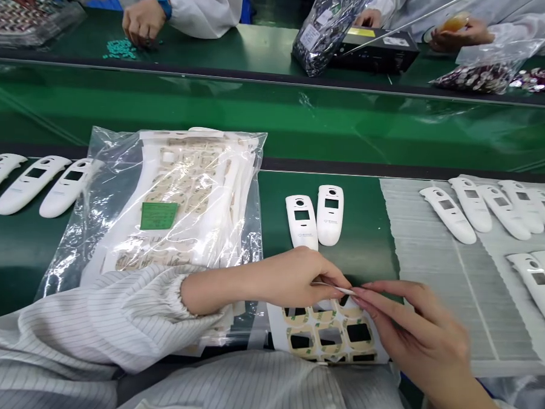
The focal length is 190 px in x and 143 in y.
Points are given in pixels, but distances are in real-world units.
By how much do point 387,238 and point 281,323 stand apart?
0.742 feet

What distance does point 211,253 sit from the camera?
26.2 cm

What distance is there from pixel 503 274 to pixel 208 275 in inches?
16.80

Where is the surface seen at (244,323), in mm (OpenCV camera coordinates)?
(-35, 200, 238)

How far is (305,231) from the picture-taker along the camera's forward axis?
0.288 meters

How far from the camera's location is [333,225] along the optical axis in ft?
0.948

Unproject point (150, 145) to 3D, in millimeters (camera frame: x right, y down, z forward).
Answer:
(-194, -124, 308)

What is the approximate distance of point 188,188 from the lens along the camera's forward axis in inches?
11.61

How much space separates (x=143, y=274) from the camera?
18.4cm

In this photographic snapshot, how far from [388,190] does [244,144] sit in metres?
0.278

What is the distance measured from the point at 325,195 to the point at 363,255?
0.460ft

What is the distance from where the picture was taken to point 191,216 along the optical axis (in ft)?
0.892

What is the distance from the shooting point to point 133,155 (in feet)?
1.106

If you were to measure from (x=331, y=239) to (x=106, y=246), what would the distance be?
1.025 feet

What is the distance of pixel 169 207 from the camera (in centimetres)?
27.6

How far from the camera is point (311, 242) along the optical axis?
28.5 cm

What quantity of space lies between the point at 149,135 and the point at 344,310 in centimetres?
40.8

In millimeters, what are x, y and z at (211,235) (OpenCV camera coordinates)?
(-86, 59, 272)
